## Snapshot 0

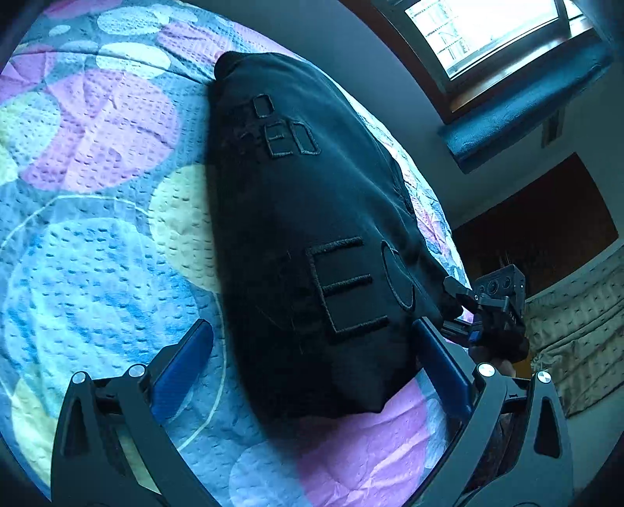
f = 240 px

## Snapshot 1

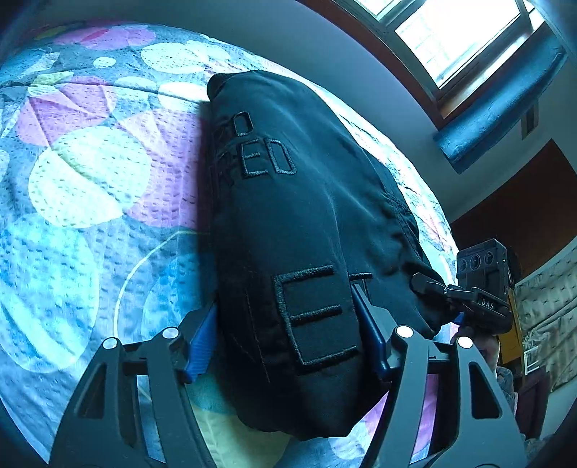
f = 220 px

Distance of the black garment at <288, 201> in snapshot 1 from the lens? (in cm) Roughly 9.8 centimeters.
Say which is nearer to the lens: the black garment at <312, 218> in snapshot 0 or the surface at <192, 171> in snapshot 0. The black garment at <312, 218> in snapshot 0 is closest.
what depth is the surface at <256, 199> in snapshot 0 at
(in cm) 11.5 centimeters or so.
